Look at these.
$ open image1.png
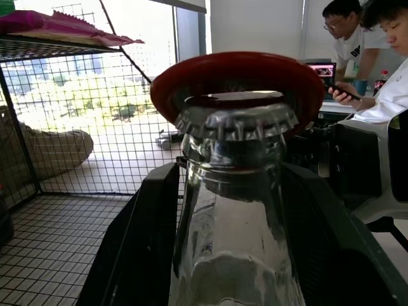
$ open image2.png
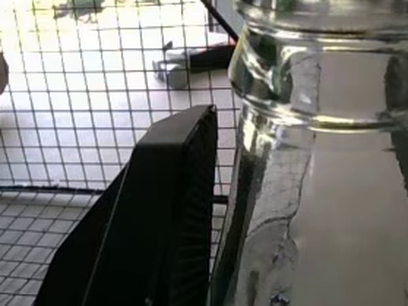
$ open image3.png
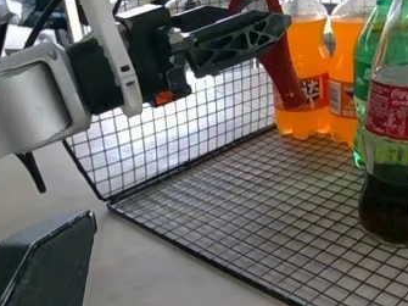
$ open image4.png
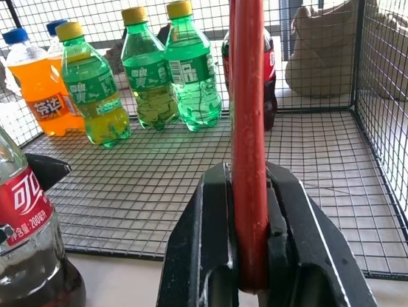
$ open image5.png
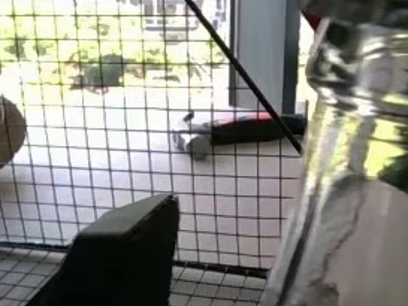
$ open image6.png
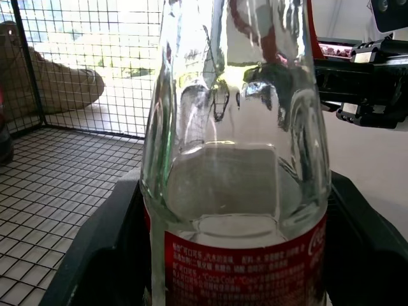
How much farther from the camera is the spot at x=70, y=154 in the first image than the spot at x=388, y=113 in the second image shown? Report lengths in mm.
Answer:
403 mm
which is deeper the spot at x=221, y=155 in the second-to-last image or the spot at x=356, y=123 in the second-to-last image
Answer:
The spot at x=221, y=155 in the second-to-last image
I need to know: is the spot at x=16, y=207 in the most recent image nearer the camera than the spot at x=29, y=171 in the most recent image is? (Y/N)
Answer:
Y
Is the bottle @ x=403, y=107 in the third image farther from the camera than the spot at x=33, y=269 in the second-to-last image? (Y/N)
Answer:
N
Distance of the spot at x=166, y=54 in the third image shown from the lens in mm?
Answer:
296 mm
